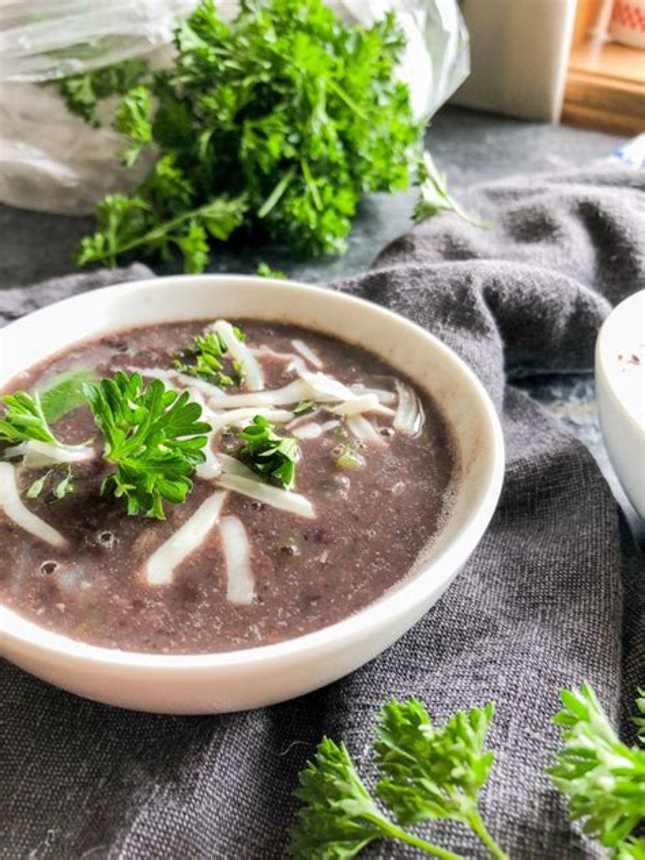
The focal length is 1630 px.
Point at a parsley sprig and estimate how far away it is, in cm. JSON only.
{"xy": [402, 785], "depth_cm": 38.8}
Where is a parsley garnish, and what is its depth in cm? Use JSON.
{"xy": [147, 441], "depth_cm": 43.4}
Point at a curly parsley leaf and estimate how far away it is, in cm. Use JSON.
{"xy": [157, 233], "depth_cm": 62.8}
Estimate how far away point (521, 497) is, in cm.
50.7
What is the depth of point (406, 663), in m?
0.45
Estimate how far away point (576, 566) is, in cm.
47.2
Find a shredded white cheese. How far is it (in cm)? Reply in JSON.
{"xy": [261, 398], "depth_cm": 47.9}
